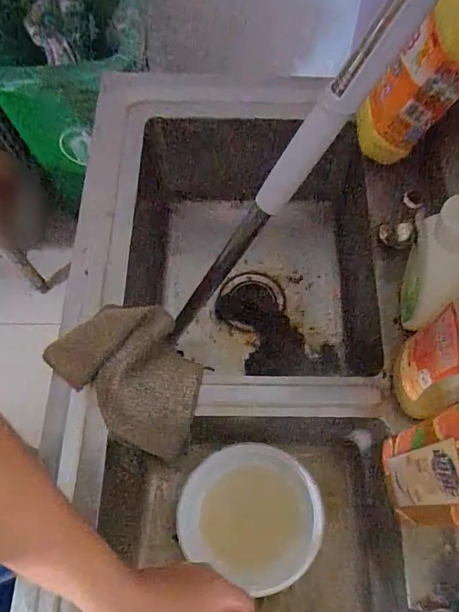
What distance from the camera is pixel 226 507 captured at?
0.66 m

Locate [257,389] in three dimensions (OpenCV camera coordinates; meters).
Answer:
(0.033, 0.096, 0.457)

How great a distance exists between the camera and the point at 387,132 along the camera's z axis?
55.2 centimetres

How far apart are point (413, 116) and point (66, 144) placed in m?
0.96

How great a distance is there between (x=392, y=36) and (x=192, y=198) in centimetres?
51.0

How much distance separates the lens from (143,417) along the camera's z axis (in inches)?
17.38

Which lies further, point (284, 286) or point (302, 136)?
point (284, 286)

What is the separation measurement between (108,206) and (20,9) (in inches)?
19.41

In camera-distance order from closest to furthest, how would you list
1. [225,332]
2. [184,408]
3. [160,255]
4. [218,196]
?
1. [184,408]
2. [225,332]
3. [218,196]
4. [160,255]

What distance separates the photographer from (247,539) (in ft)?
2.08

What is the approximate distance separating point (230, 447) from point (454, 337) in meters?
0.30

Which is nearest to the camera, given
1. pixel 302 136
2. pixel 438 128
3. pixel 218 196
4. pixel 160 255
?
pixel 302 136

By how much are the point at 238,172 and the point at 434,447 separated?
0.55m

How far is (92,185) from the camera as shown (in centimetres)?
131.8

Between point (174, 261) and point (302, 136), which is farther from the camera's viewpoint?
point (174, 261)

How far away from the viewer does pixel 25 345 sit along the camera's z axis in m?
1.44

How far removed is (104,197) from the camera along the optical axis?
1.32 m

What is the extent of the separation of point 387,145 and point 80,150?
0.91 metres

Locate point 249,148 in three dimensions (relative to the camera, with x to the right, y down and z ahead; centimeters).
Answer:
(3.4, -23.1, 69.5)

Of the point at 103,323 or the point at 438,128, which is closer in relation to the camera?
the point at 103,323

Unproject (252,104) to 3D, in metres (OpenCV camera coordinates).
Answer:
(0.038, -0.281, 0.671)

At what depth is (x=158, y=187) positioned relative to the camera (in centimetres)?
78.9

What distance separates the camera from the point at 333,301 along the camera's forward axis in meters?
0.69
